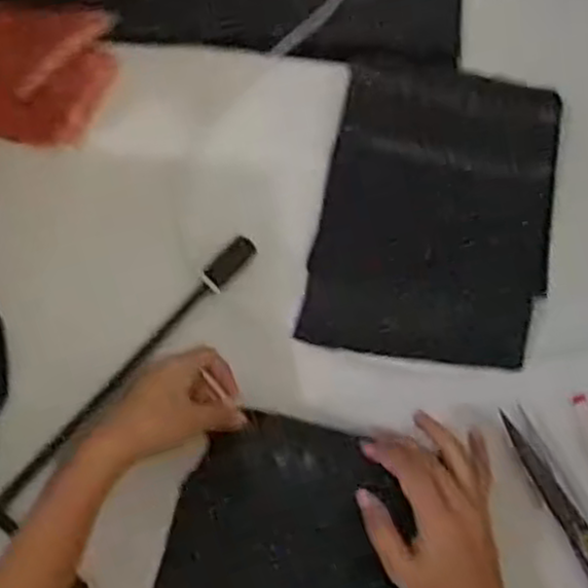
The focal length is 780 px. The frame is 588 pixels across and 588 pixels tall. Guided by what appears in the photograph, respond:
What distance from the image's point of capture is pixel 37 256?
2.324 ft

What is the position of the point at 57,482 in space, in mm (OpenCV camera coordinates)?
(-139, 110, 452)

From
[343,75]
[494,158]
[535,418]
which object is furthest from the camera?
[343,75]

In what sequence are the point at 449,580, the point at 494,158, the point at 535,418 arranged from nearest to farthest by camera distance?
the point at 449,580
the point at 535,418
the point at 494,158

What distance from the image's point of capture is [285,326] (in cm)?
64.1

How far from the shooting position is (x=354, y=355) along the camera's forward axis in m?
0.64

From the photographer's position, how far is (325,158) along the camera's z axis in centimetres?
70.7

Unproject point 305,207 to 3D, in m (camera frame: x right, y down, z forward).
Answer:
(0.010, -0.075, 0.684)

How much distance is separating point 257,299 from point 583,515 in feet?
0.98

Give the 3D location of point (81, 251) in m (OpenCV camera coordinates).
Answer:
(-0.194, -0.039, 0.717)

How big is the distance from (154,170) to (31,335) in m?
0.19

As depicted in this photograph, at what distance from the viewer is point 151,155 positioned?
2.335 ft

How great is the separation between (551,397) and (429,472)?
14.9cm

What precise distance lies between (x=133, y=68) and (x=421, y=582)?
0.52 meters

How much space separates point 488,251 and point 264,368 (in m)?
0.21

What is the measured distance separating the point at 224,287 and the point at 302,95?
210 millimetres

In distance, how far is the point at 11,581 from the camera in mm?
428

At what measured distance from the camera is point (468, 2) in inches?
32.72

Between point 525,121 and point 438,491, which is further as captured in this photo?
point 525,121

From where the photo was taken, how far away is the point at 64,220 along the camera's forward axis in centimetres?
71.3

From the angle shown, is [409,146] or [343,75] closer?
[409,146]

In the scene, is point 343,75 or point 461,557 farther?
point 343,75

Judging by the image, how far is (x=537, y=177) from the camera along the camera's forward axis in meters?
0.69
